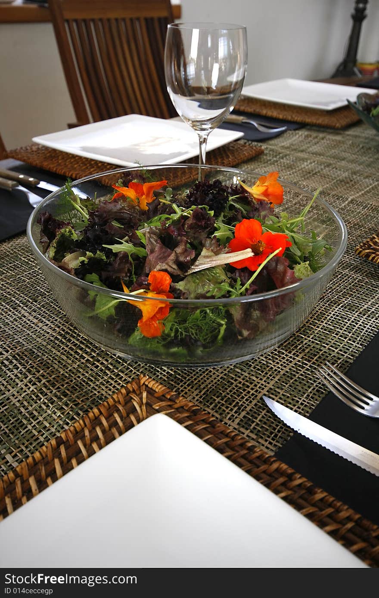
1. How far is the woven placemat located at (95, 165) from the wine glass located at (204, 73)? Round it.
The wine glass located at (204, 73) lies at a distance from the woven placemat located at (95, 165) of about 10 inches.
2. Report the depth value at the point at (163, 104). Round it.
The point at (163, 104) lies at roughly 59 inches from the camera.
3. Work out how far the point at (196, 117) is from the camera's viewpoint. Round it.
The depth of the point at (196, 117) is 33 inches.
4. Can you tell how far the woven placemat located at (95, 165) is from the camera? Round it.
The range from the camera to the woven placemat located at (95, 165) is 39 inches.
